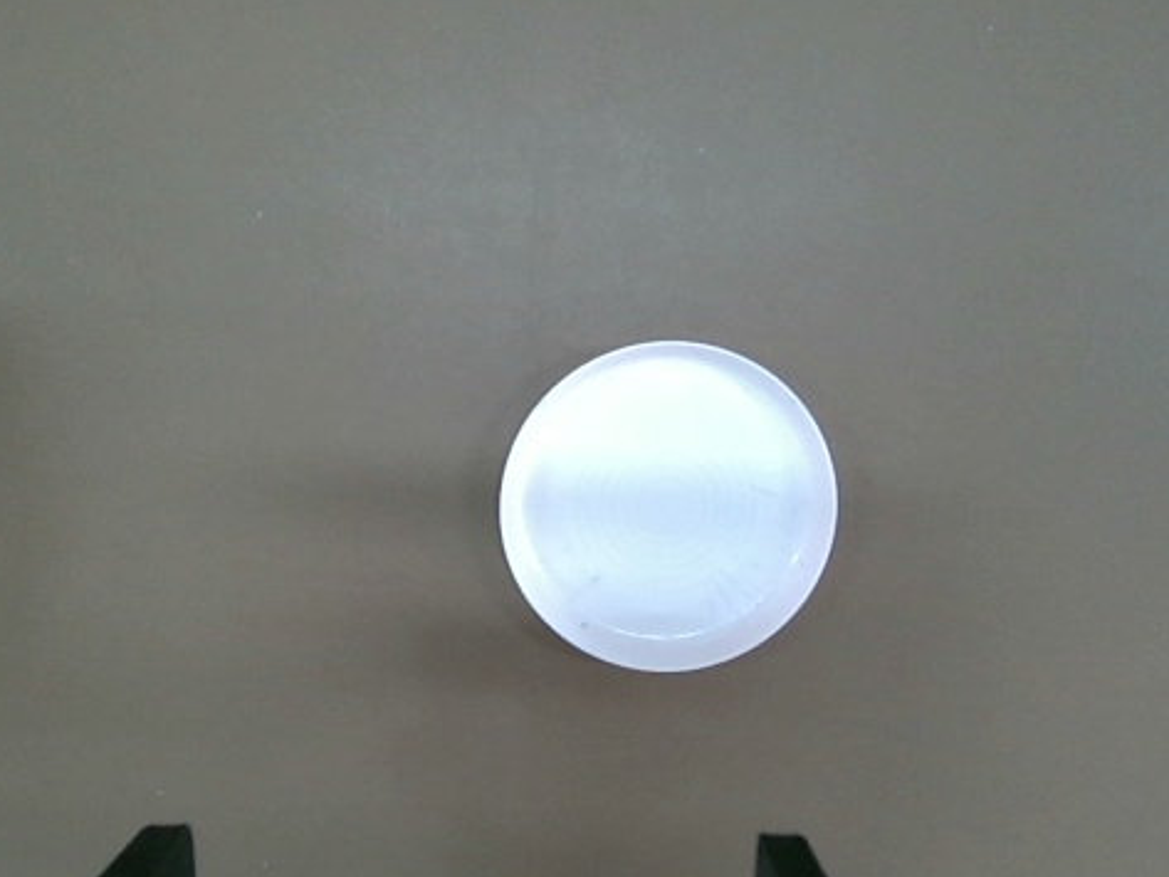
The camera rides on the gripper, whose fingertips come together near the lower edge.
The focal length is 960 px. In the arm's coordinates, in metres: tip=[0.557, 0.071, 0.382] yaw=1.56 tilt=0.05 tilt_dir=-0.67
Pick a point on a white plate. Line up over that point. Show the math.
White plate: at (668, 507)
Where the gripper would land: (543, 508)
Gap right in the image ≈ 0.070 m
Gap up in the image ≈ -0.001 m
Image right, in the arm's axes = (cos(yaw), sin(yaw)) = (cos(1.56), sin(1.56)) = (0.011, 1.000)
Image up, in the arm's axes = (-sin(yaw), cos(yaw)) = (-1.000, 0.011)
Move = gap right × image right + gap up × image up = 0.070 × (0.011, 1.000) + (-0.001) × (-1.000, 0.011) = (0.002, 0.070) m
New position = tip + move = (0.557, 0.071) + (0.002, 0.070) = (0.559, 0.141) m
Distance to move = √(0.002² + 0.070²) = 0.070 m
Lined up before moving (within 0.02 m)? 0.070 ≥ 0.02, so no
